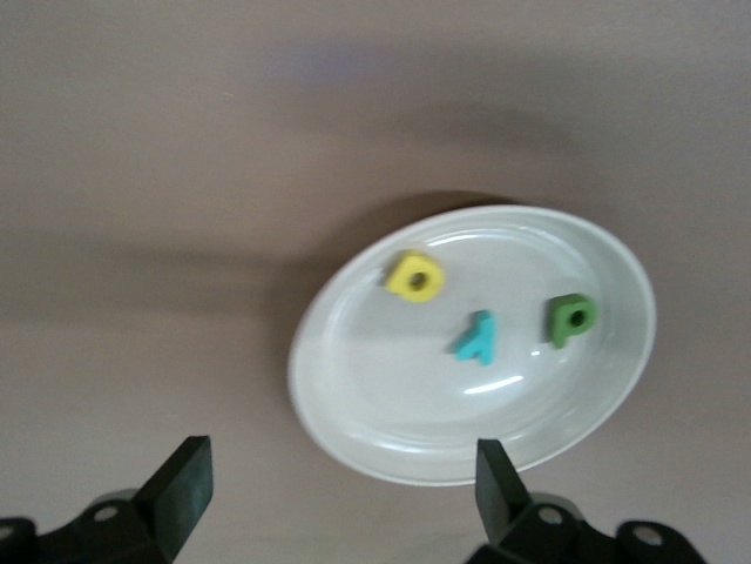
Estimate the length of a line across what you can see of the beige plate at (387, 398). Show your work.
True size ≈ 19.5 cm
Opposite edges: (290, 392), (653, 297)
Size in the image = sqrt((653 - 290)^2 + (392 - 297)^2) = 375 px
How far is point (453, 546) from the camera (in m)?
0.386
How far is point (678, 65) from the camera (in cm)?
19.7
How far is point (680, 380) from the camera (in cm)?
30.2
